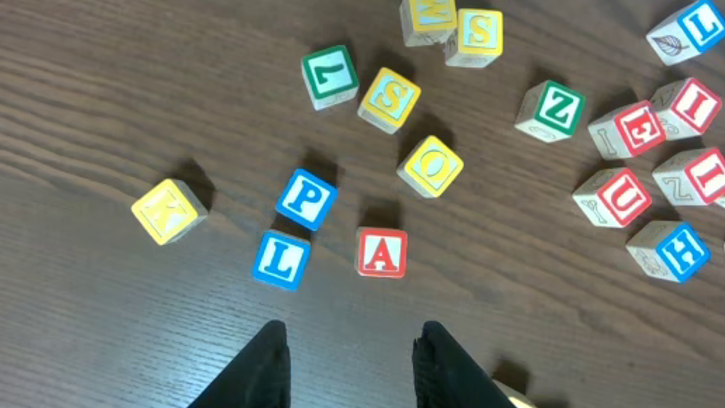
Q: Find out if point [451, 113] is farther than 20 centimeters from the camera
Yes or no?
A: Yes
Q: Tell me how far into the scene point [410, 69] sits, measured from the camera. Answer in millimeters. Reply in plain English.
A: In camera coordinates, point [410, 69] has a depth of 322 millimeters.
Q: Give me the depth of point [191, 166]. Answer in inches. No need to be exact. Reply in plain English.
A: Looking through the camera, point [191, 166] is about 12 inches away.
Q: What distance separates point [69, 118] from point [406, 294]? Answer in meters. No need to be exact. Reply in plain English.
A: As the crow flies, point [69, 118] to point [406, 294] is 0.26 meters.
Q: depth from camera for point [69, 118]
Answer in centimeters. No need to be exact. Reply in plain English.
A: Point [69, 118] lies at roughly 30 centimeters from the camera.
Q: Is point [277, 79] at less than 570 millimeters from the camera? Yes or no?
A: Yes
